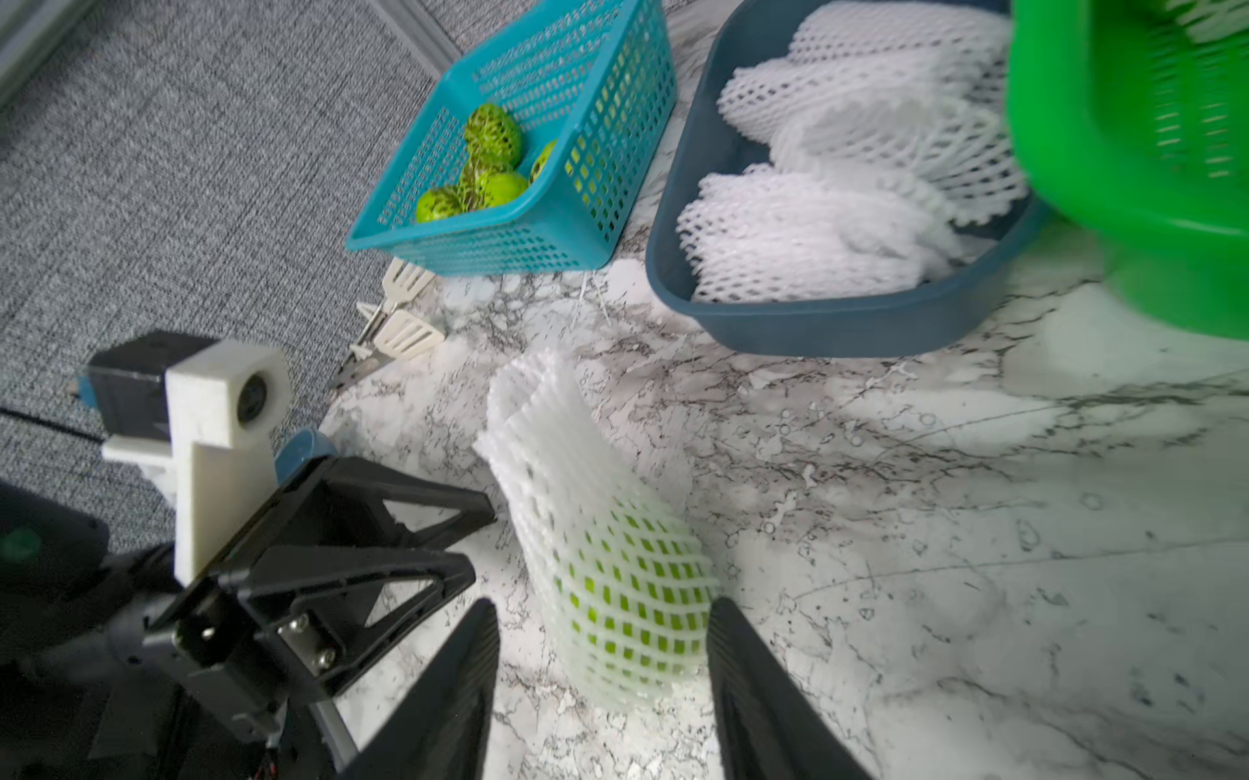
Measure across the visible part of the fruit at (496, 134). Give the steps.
True span ≈ 6.8 cm
Edge pixels: (465, 126), (521, 141)
Apparent span = √((521 - 465)² + (141 - 126)²) = 58 px
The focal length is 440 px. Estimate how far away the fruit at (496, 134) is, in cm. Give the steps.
Depth = focal length × true span / apparent span = 440 × 6.8 / 58 = 51.6 cm
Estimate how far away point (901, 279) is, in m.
0.17
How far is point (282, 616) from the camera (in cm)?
16.8
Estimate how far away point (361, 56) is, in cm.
66.9
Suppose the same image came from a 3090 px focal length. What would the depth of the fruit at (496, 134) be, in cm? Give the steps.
Depth = focal length × true span / apparent span = 3090 × 6.8 / 58 = 362.3 cm
